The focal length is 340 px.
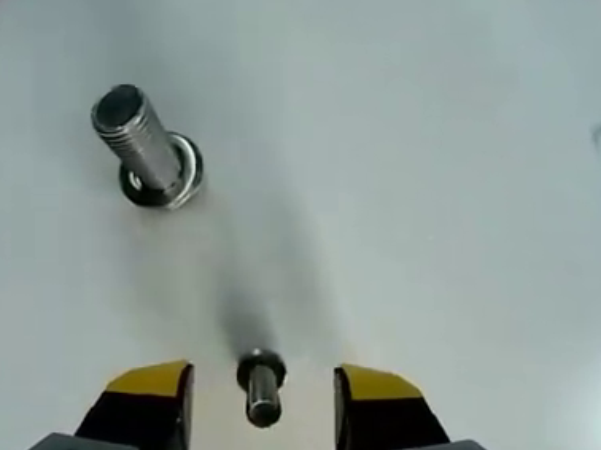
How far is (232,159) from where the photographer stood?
0.510 ft

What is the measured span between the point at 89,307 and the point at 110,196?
0.055m

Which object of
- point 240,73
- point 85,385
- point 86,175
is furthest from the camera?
point 240,73

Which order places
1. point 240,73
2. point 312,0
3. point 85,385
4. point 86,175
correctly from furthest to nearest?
point 312,0 > point 240,73 > point 86,175 > point 85,385

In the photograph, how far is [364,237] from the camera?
0.154m

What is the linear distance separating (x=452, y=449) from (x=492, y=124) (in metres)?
0.187

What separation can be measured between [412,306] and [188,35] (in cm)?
19.3

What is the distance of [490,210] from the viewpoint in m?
0.167

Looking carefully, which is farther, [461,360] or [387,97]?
[387,97]

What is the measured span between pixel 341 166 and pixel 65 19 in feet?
0.731

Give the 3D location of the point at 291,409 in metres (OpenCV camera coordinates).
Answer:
(-0.001, 0.081, 0.133)

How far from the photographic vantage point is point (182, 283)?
0.458 feet

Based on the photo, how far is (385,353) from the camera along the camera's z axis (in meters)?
0.143

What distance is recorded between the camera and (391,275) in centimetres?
15.2

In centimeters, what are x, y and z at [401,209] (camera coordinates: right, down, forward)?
(5.0, -0.8, 16.0)

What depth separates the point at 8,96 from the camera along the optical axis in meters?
0.149

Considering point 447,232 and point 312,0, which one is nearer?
point 447,232

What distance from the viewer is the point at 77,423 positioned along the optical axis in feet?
0.381

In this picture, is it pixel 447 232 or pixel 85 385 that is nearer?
pixel 85 385

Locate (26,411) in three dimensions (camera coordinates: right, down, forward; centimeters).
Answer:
(-13.7, 10.0, 11.1)

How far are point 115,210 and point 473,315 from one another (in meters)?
0.185

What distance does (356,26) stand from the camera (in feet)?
0.612

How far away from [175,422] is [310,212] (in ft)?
0.350
